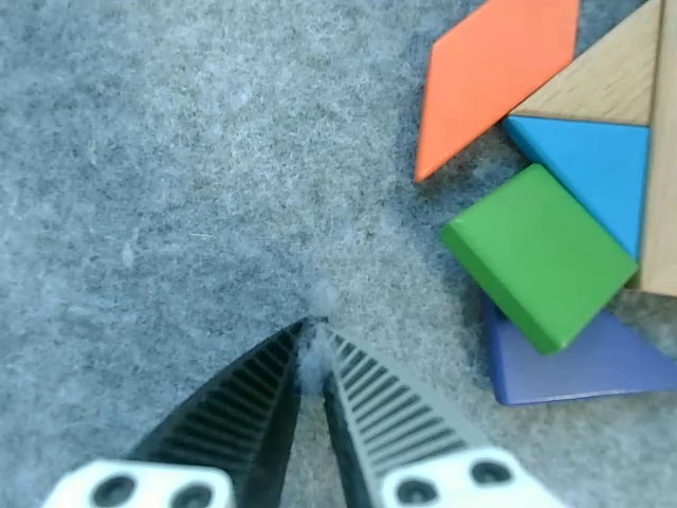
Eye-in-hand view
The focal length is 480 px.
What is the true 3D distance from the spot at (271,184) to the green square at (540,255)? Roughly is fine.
Close to 7 centimeters.
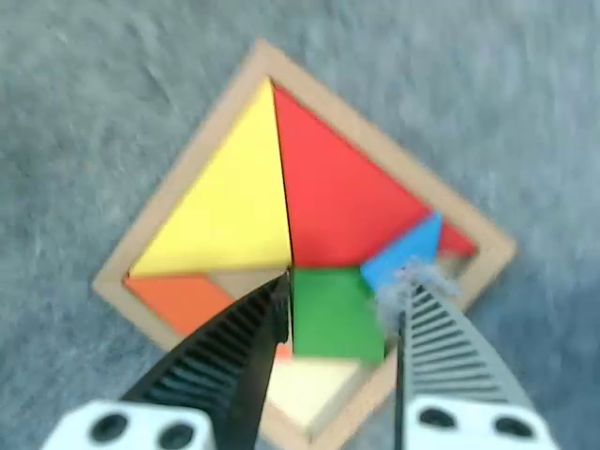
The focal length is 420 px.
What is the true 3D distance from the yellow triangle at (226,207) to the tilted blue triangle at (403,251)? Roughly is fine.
Close to 7 centimeters.
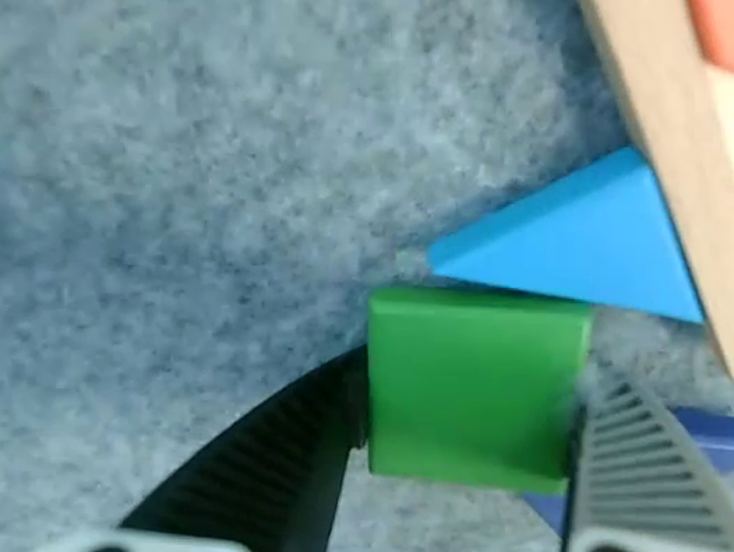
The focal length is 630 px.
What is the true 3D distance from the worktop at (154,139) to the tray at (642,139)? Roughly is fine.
Close to 7 centimeters.
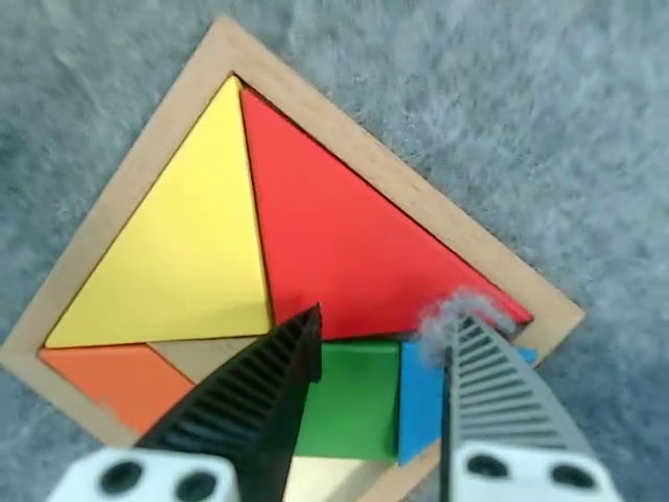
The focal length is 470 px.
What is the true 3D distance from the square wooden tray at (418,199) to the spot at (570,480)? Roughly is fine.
Close to 7 centimeters.
